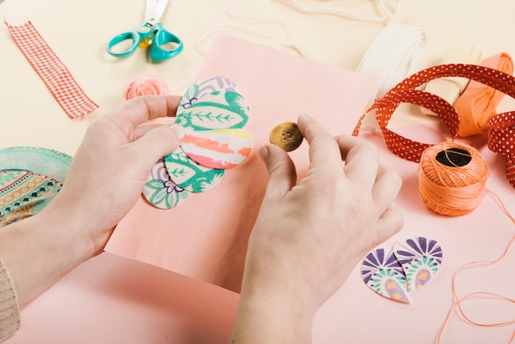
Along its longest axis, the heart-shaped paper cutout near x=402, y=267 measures 6.3 cm.
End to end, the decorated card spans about 19.4 cm.
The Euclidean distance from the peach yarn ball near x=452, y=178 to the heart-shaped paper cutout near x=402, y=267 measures 7.7 cm.
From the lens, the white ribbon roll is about 65.4 cm away.
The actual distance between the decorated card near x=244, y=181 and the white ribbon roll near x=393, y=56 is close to 18.9 cm.
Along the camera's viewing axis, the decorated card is 56.8 cm out.
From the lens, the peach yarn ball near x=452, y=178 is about 56.8 cm away.
